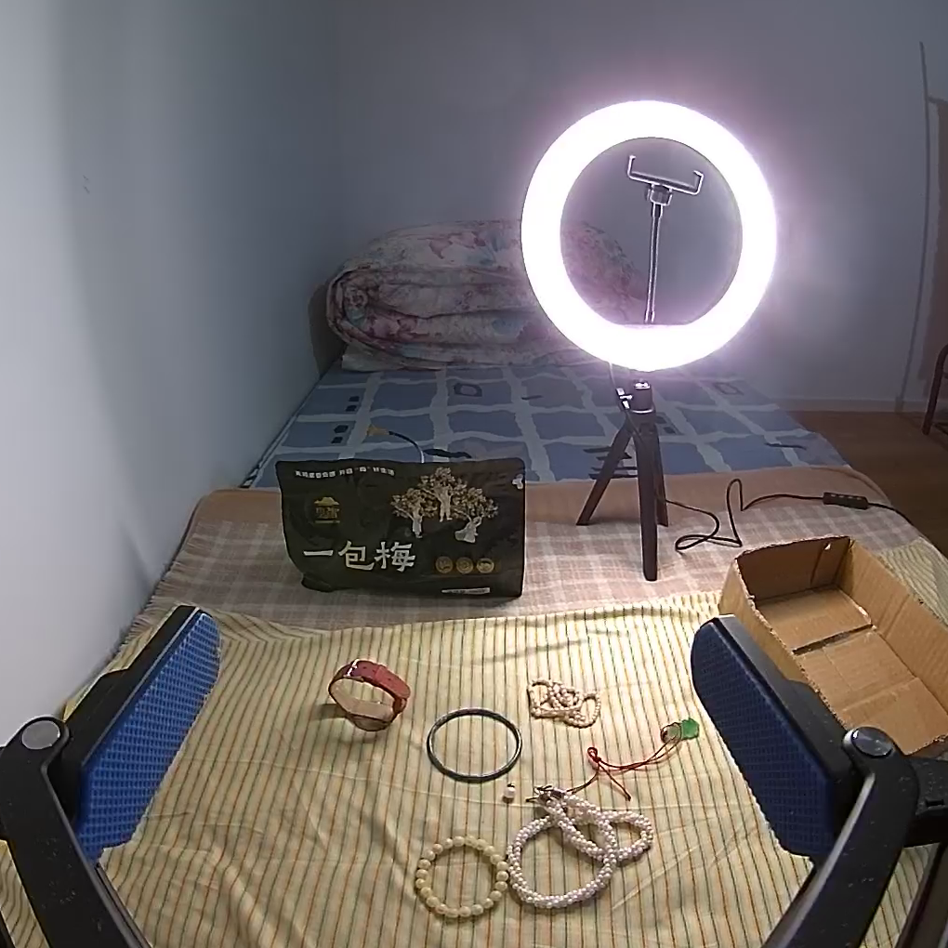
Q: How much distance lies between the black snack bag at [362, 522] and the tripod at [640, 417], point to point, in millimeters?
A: 301 millimeters
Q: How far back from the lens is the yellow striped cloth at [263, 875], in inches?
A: 11.2 inches
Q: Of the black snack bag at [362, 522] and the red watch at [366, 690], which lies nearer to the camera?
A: the red watch
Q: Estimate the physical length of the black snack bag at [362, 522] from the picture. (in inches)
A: 9.3 inches
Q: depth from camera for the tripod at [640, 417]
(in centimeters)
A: 56.9 centimeters
